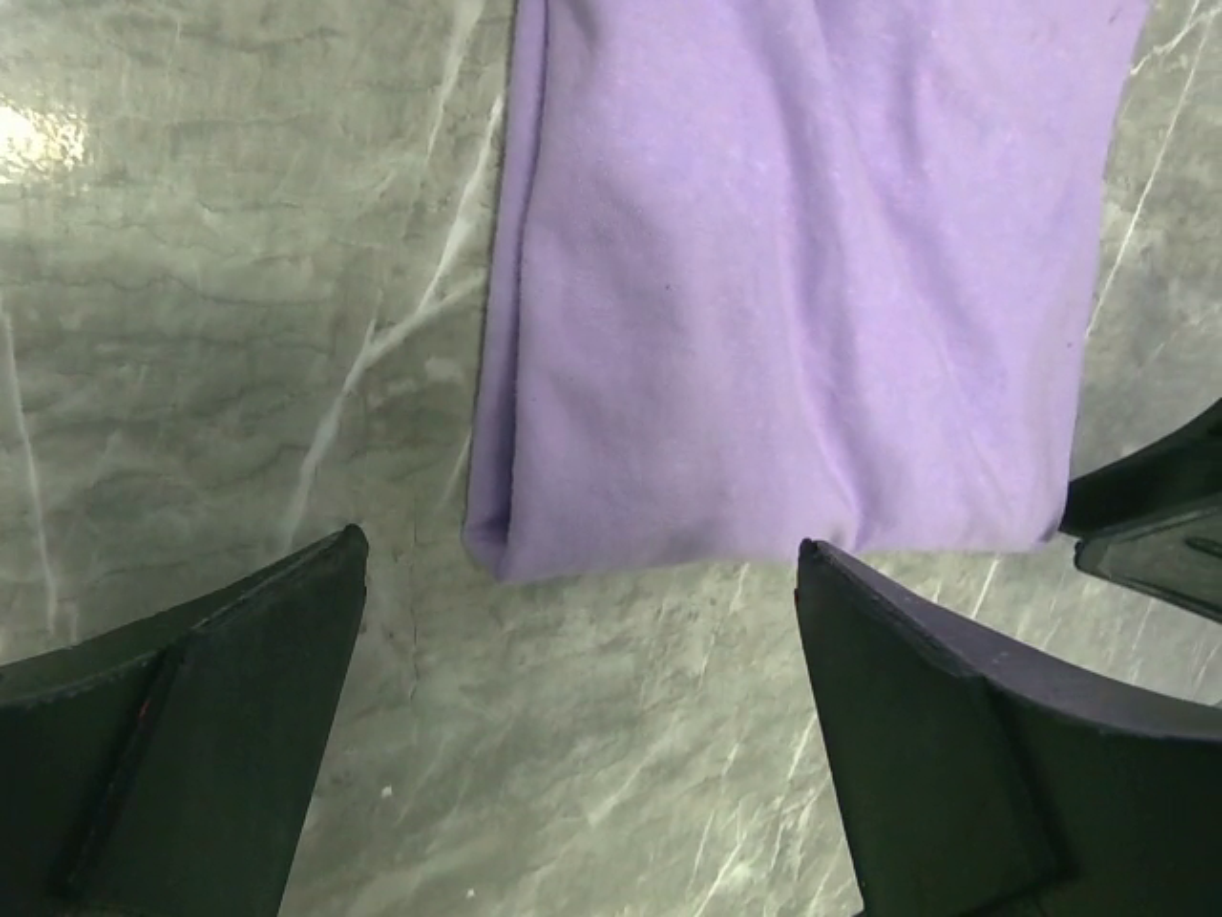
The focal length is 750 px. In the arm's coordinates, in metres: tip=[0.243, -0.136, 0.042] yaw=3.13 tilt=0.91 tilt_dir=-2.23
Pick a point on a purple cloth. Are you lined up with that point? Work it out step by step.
Purple cloth: at (795, 256)
Going straight down, the gripper lands at: (532, 531)
Offset right in the image ~ 0.070 m
Offset up in the image ~ 0.061 m
Image right, in the arm's axes = (cos(yaw), sin(yaw)) = (cos(3.13), sin(3.13)) = (-1.000, 0.012)
Image up, in the arm's axes = (-sin(yaw), cos(yaw)) = (-0.012, -1.000)
Move = offset right * image right + offset up * image up = 0.070 * (-1.000, 0.012) + 0.061 * (-0.012, -1.000) = (-0.071, -0.060) m
Goal = tip + move = (0.243, -0.136) + (-0.071, -0.060) = (0.172, -0.196) m
Distance to move = sqrt((-0.071)**2 + (-0.060)**2) = 0.093 m
Lined up (within 0.02 m)? 0.093 >= 0.02, so no
